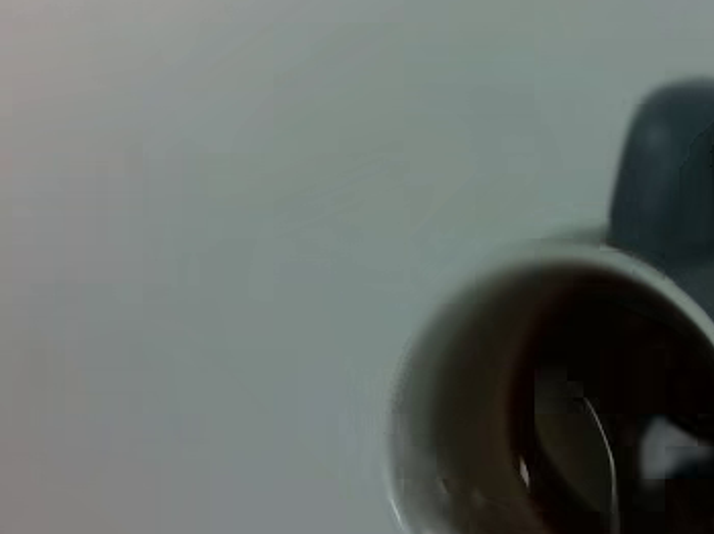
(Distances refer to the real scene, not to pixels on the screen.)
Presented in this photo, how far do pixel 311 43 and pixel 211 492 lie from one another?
140mm

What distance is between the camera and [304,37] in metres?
0.37

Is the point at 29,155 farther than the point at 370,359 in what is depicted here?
Yes

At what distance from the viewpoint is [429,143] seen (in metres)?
0.35

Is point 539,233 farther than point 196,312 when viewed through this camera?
No

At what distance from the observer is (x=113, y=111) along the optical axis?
1.318 ft

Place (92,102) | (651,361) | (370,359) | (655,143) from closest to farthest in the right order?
1. (655,143)
2. (651,361)
3. (370,359)
4. (92,102)

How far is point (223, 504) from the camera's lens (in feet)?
1.25

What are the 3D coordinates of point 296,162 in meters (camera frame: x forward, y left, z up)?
(0.368, 0.018, 0.031)

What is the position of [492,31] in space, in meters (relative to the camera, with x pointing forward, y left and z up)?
(0.338, -0.037, 0.064)

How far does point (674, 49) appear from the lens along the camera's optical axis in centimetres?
31.3

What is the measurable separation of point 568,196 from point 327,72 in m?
0.08

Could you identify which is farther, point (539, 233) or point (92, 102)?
point (92, 102)

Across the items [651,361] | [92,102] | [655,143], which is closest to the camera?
[655,143]

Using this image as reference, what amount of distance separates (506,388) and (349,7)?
4.82 inches

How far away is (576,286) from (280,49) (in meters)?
0.12

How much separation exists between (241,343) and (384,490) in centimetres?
6.4

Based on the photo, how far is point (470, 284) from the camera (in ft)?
0.85

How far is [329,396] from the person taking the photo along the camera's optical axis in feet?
1.19

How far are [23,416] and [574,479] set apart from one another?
0.19m

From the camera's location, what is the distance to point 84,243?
407 millimetres

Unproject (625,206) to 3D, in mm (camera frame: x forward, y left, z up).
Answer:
(259, -56, 13)

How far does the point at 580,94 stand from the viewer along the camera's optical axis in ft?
1.07
